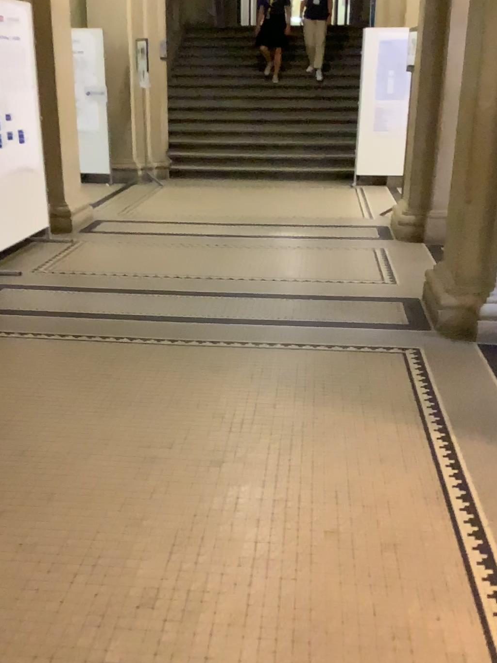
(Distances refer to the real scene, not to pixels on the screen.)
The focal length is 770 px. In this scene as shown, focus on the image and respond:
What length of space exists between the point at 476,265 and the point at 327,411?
154 cm

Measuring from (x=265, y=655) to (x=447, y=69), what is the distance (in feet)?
12.5

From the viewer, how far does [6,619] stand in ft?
6.84

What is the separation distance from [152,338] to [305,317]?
96 cm

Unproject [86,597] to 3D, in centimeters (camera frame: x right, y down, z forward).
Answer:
(-46, 76, 218)

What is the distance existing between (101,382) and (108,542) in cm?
138

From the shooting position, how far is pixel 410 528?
2.56m

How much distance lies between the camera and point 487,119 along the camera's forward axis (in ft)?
13.9

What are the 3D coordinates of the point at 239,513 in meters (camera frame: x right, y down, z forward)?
(-0.03, 0.62, 2.62)

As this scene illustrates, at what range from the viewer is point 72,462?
2.95m

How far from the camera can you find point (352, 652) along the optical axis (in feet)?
6.54

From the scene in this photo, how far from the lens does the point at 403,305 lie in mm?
4897

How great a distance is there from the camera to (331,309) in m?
4.82

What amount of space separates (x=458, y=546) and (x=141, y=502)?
3.50 feet

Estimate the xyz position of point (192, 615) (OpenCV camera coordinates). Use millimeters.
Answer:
(-155, 788, 2120)

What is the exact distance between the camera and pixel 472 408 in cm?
347

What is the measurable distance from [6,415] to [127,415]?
0.53 meters

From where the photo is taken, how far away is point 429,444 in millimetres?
3146
